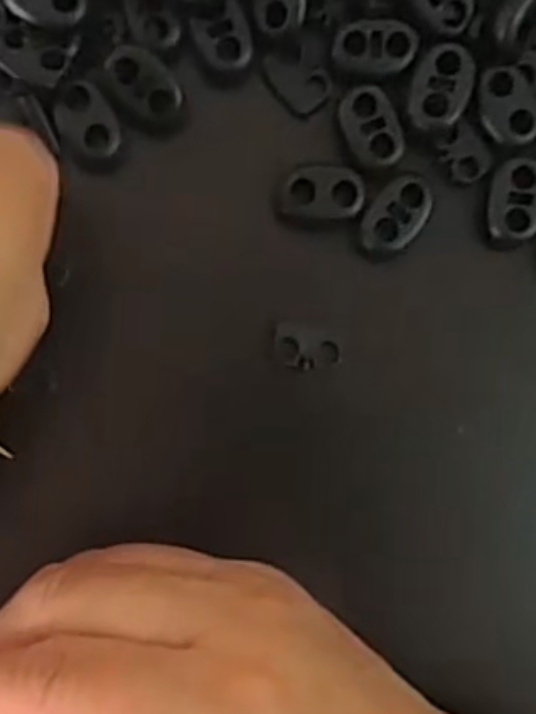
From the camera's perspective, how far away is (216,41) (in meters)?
0.24

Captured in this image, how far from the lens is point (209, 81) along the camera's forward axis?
247 mm

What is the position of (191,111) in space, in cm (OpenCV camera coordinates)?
(-2.0, -6.1, 24.8)

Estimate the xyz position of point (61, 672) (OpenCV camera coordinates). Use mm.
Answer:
(-39, 60, 172)

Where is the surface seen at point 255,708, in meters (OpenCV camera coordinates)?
(-0.002, 0.065, 0.168)

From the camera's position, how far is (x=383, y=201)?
0.24 meters

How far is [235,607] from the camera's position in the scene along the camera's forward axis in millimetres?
189

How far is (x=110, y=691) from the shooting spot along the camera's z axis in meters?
0.17

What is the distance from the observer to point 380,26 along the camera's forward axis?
0.784 ft

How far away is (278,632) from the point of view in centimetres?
18.5

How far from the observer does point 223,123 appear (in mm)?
251

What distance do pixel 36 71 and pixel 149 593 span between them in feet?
0.41

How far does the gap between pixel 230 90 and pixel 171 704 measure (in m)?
0.15

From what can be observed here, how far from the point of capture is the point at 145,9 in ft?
0.78
